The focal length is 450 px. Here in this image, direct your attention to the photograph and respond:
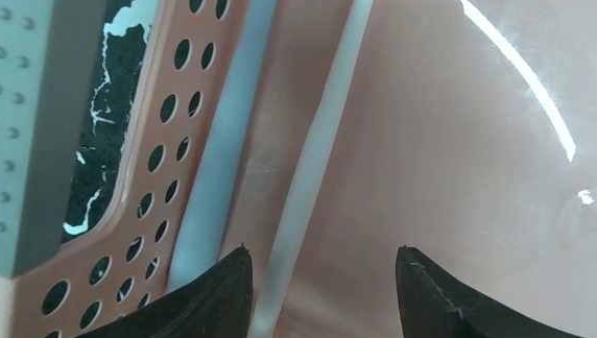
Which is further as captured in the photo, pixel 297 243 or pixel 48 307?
pixel 297 243

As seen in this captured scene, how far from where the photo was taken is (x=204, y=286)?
10.5 centimetres

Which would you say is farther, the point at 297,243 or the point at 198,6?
the point at 297,243

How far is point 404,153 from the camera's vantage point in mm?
151

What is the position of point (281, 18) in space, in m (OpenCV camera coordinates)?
(-0.005, -0.048, 0.148)

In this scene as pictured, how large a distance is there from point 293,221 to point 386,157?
4.1 cm

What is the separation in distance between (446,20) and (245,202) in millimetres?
91

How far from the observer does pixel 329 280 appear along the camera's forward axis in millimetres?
167

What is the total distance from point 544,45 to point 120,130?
0.146 m

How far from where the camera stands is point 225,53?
0.466ft

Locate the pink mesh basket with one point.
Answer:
(148, 171)

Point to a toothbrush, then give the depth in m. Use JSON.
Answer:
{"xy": [324, 129], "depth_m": 0.154}

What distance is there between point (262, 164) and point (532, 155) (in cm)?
9.1

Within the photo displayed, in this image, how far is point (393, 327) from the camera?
16.7cm

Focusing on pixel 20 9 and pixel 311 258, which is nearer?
pixel 20 9

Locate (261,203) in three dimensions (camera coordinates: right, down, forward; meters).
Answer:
(-0.013, 0.013, 0.164)

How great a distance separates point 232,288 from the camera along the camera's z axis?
113 mm

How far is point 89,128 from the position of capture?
17.2 centimetres

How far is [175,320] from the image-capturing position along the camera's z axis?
0.275 ft
